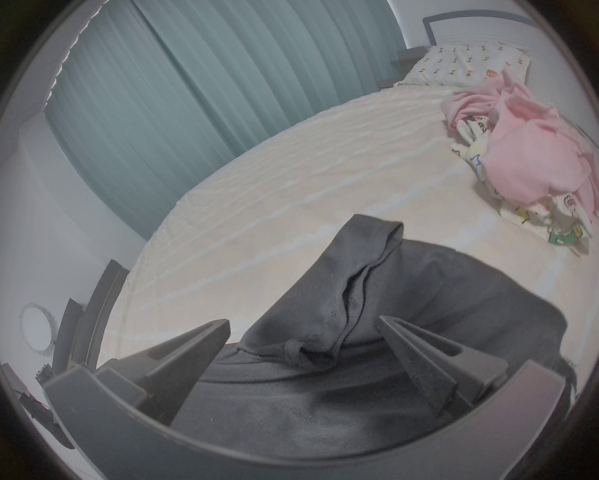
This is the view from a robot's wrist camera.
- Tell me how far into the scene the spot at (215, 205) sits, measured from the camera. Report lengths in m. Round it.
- About 0.43 m
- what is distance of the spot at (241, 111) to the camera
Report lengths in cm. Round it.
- About 93 cm
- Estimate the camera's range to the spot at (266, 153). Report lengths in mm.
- About 566 mm
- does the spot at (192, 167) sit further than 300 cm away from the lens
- No
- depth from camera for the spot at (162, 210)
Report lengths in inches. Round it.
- About 56 in
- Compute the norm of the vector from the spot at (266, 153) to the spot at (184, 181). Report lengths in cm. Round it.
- About 118 cm
